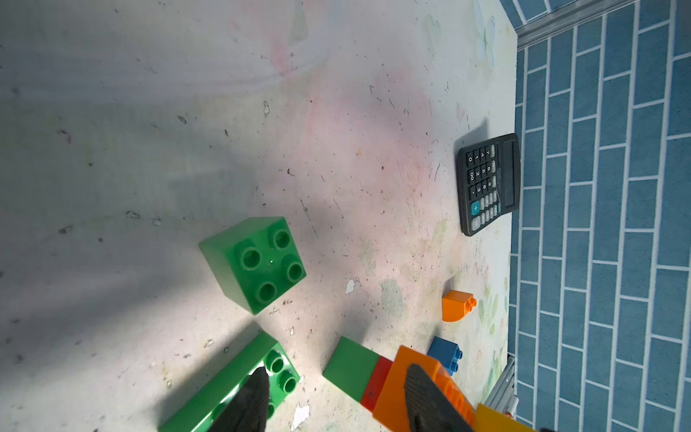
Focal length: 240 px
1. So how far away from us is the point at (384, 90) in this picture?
About 22 centimetres
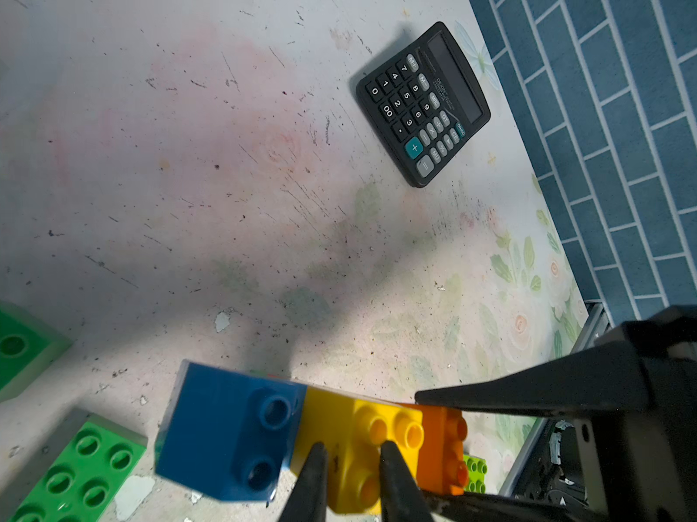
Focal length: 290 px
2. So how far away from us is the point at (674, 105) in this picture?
About 41 centimetres
